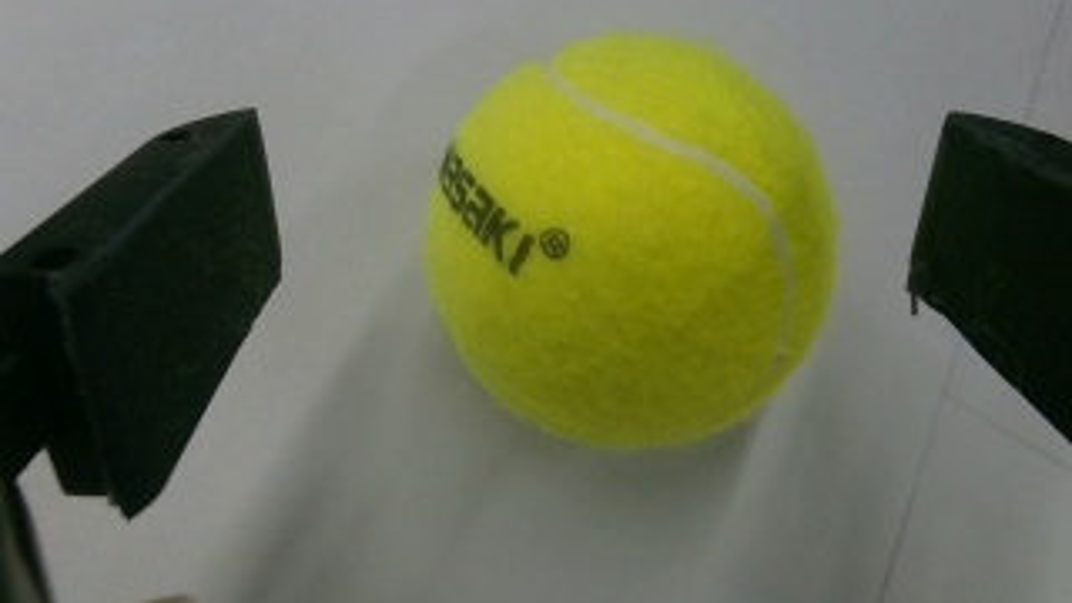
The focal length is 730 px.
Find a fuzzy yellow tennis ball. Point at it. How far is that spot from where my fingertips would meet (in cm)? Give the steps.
Where the fingertips would meet: at (580, 176), depth ≈ 10.8 cm
Fuzzy yellow tennis ball: at (634, 239), depth ≈ 9.1 cm
Forward = object depth - fingertip depth = 9.1 - 10.8 = -1.7 cm
Right of the fingertips ≈ 0.6 cm
Down from the fingertips ≈ 0.9 cm
Straight-line distance = sqrt(forward^2 + right^2 + down^2) = sqrt((-1.7)^2 + 0.6^2 + 0.9^2) = 2.0 cm
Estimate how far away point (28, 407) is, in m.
0.06
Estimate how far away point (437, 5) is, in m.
0.18
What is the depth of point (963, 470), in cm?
14.9
